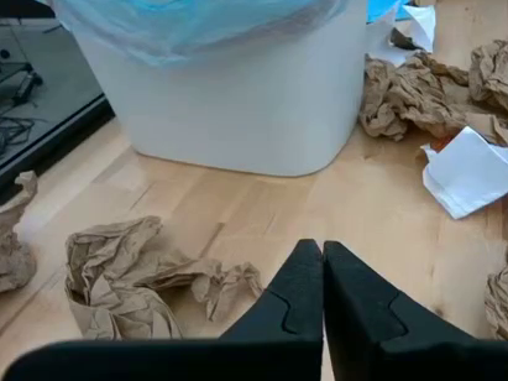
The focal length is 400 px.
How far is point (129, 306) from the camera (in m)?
0.209
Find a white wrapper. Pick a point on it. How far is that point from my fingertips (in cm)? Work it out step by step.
Where the fingertips would meet: at (326, 261), depth: about 11.0 cm
White wrapper: at (472, 172), depth: about 24.3 cm
Ahead = object depth - fingertip depth = 24.3 - 11.0 = 13.3 cm
Right of the fingertips: about 10.1 cm
Down from the fingertips: about -3.1 cm
Distance = sqrt(ahead^2 + right^2 + down^2) = sqrt(13.3^2 + 10.1^2 + (-3.1)^2) = 17.0 cm
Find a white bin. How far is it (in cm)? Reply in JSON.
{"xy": [225, 89], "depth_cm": 25.7}
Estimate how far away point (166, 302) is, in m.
0.224
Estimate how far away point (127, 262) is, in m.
0.239
